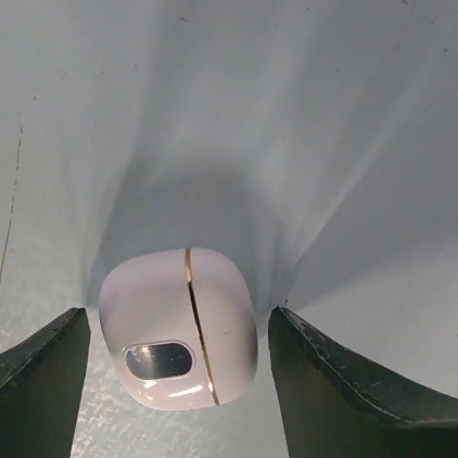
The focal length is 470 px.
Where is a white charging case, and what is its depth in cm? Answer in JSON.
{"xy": [177, 317], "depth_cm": 12.7}
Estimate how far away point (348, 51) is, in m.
0.116
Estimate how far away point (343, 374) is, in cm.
8.9
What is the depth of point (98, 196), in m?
0.136
